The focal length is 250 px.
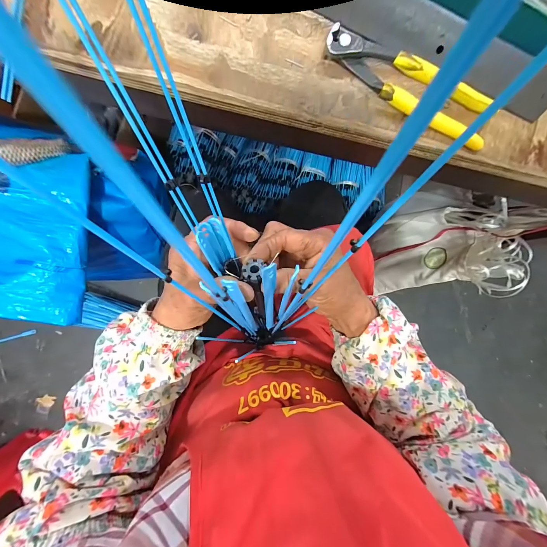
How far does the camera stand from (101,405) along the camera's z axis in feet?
0.77

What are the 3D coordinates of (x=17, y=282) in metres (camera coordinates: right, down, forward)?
(-0.387, 0.013, 0.385)

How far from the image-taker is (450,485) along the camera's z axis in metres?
0.21

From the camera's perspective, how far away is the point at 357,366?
0.27 m

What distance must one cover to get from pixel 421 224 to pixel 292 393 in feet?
1.66

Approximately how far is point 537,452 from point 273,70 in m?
1.82

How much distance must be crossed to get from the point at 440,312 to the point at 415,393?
0.99m

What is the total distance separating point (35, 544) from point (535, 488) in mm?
403

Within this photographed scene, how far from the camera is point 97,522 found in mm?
214

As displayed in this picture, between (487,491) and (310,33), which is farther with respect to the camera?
(310,33)

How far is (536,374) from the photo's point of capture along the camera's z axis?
44.70 inches

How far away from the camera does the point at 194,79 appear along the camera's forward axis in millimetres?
214

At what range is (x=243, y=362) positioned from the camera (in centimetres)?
33.7

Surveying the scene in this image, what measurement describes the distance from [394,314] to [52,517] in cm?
33.4

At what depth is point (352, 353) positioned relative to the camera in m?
0.26

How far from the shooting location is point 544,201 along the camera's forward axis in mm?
304

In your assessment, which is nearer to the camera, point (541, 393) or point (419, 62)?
point (419, 62)

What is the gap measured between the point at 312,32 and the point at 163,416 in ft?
1.30

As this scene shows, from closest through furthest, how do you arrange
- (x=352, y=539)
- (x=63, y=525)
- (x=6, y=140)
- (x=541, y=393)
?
(x=352, y=539), (x=63, y=525), (x=6, y=140), (x=541, y=393)

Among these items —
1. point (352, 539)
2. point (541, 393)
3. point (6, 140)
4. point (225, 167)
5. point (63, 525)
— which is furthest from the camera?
point (541, 393)

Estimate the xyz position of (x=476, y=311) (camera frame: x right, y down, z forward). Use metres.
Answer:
(0.870, 0.164, 1.092)

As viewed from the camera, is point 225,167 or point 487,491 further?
point 225,167

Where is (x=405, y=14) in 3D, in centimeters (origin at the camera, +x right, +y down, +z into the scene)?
(11.5, -22.4, 22.1)
